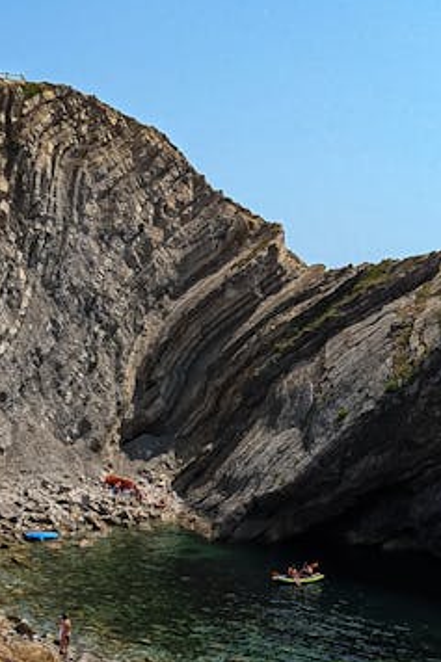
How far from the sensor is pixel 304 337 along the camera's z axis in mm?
70443

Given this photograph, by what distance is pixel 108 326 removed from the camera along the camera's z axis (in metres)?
76.3

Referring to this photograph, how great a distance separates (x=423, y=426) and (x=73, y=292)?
30653mm

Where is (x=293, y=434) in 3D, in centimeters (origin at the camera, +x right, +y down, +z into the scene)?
(511, 731, 6416)

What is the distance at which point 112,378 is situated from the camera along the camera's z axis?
7459 cm

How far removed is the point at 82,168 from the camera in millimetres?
79062

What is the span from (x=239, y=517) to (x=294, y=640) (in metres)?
22.4

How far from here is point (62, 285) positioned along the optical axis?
7469 cm

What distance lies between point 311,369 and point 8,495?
77.1 feet

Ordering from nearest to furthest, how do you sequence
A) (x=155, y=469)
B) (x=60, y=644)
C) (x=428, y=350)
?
(x=60, y=644) → (x=428, y=350) → (x=155, y=469)

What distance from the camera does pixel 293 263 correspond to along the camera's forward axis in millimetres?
80465

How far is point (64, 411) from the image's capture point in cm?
7057

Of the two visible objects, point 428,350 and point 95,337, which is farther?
point 95,337

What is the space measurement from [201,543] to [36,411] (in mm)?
17311

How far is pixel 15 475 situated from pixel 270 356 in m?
21.4

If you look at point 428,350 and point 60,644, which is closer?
point 60,644

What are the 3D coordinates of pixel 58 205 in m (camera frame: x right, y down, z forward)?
(-13.25, -10.17, 76.19)

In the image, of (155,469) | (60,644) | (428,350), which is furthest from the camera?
(155,469)

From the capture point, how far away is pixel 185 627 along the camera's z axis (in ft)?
132

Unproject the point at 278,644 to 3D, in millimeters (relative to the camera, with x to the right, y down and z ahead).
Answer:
(2540, 13806, 39359)

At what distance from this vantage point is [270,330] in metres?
73.1

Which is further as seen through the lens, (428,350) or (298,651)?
(428,350)

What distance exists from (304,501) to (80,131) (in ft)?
124
